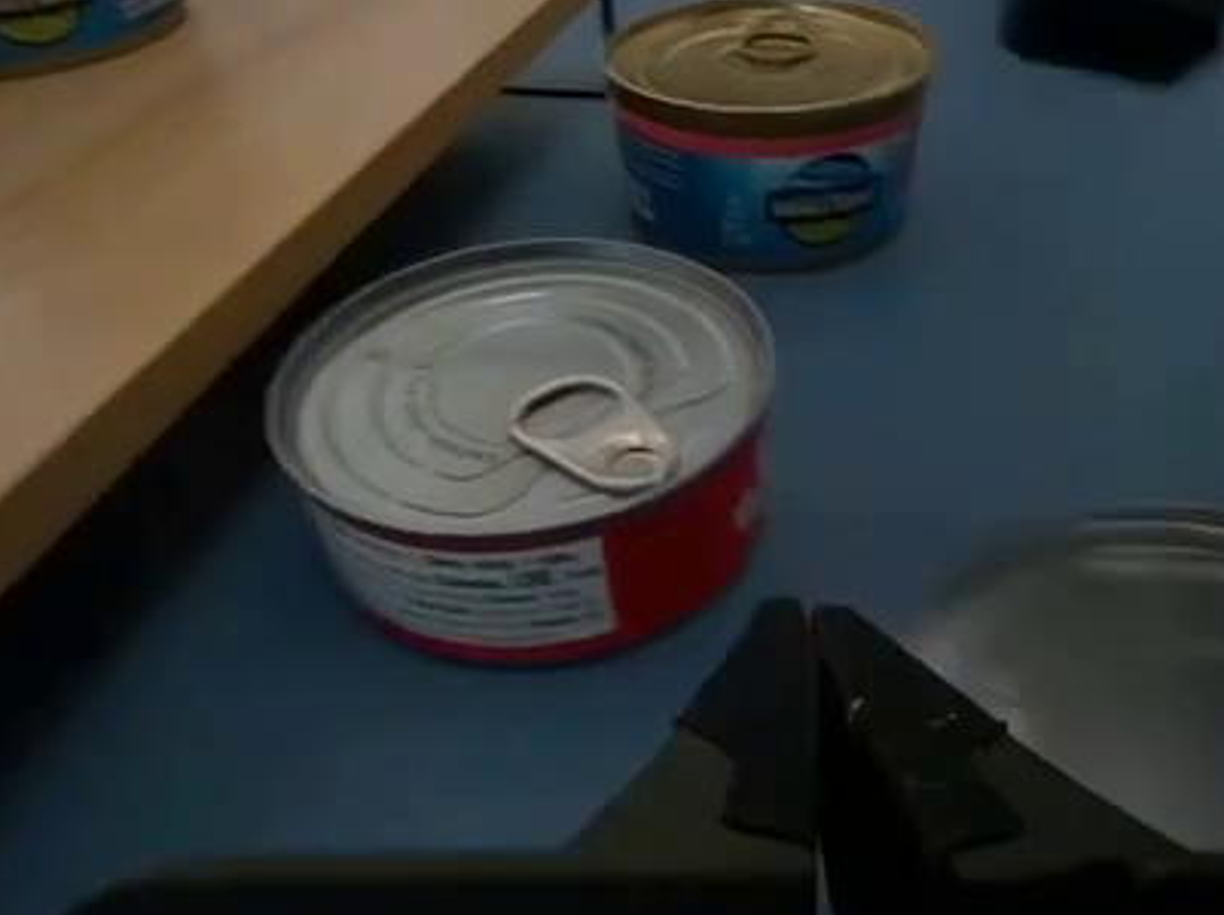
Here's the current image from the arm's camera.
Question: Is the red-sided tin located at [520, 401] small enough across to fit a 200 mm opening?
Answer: yes

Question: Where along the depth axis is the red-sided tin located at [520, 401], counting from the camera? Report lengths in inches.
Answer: The camera is 6.6 in from the red-sided tin located at [520, 401].

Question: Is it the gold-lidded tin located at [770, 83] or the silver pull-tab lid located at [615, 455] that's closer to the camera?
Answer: the silver pull-tab lid

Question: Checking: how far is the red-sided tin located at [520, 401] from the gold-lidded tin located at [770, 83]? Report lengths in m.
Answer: Straight line: 0.123 m.

